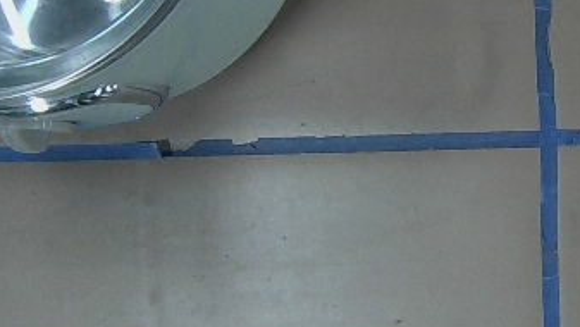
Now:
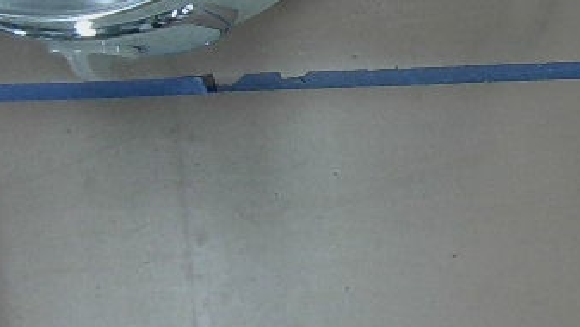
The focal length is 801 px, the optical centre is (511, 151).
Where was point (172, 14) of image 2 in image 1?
[96, 93]
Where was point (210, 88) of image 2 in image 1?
[165, 153]
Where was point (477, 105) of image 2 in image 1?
[422, 173]
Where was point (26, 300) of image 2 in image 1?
out of view
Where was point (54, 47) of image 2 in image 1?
out of view
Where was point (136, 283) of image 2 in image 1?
out of view
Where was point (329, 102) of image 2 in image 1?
[278, 168]
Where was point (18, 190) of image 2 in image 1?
out of view
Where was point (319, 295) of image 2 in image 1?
out of view
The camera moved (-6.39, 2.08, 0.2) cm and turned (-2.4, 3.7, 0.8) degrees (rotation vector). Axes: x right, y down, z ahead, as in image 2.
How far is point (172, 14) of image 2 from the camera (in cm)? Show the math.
In image 1: (96, 93)
Lens distortion: small
Without the rotation = (96, 93) rotated by (2.4, -3.7, -0.8) degrees = (25, 63)
Shift in x = 25 - 172 = -147 px
Pixels from centre = 25 - 511 = -486 px
Depth = (focal length * move right - pixels from centre * move ahead) / shift = (801 * (-6.39) - (-486) * 0.2) / (-147) = (-5118.39 - (-97.2)) / (-147) = -5021.19 / (-147) = 34.2 cm
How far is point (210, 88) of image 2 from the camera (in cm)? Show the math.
In image 1: (165, 153)
Lens distortion: small
Without the rotation = (165, 153) rotated by (2.4, -3.7, -0.8) degrees = (101, 124)
Shift in x = 101 - 210 = -109 px
Pixels from centre = 101 - 511 = -410 px
Depth = (focal length * move right - pixels from centre * move ahead) / shift = (801 * (-6.39) - (-410) * 0.2) / (-109) = (-5118.39 - (-82)) / (-109) = -5036.39 / (-109) = 46.2 cm
